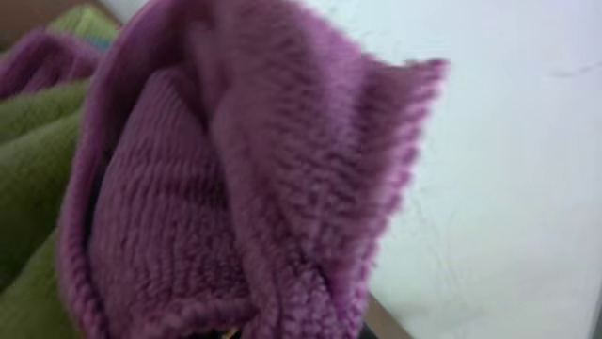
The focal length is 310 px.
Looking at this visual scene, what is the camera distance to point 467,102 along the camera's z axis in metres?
0.289

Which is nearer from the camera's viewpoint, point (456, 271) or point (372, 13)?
point (372, 13)

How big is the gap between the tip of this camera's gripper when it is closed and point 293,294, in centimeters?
3.7

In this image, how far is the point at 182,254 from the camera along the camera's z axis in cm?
6.8

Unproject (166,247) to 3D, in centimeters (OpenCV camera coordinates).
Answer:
(-3.1, 1.7, 6.8)

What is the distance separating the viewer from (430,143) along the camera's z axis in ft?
1.081

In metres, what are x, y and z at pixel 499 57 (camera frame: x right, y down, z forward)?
(0.165, -0.095, 0.256)

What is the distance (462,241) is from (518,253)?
0.305 feet

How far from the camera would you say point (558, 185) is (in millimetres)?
352

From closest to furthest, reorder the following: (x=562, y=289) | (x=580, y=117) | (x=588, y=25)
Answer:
(x=588, y=25) < (x=580, y=117) < (x=562, y=289)

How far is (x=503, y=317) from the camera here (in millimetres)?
646

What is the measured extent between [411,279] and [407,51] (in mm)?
452

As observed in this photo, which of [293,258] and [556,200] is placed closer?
[293,258]

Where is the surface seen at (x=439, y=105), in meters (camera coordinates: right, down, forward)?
(0.132, -0.062, 0.295)

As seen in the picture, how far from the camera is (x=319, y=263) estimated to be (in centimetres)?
6.3

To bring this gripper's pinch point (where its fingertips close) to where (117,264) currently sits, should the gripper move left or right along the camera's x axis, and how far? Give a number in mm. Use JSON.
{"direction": "left", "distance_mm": 40}

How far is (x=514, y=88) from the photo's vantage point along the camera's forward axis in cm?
27.4

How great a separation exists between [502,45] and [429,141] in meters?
0.110

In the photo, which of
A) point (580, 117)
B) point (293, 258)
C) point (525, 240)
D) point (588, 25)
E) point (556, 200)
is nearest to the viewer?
point (293, 258)

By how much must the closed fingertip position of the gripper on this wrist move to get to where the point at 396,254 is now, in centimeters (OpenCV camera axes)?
(15.6, 10.7, 41.4)

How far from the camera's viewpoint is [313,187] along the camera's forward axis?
66 millimetres

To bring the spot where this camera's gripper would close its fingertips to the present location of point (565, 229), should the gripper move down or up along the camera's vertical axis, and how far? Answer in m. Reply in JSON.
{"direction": "down", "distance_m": 0.046}

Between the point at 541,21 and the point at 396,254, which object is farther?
the point at 396,254

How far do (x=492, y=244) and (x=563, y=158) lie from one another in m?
0.178

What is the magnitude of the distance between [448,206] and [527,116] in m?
0.151

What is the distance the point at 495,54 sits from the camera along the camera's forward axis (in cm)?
25.4

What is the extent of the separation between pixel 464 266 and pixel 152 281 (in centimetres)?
55.5
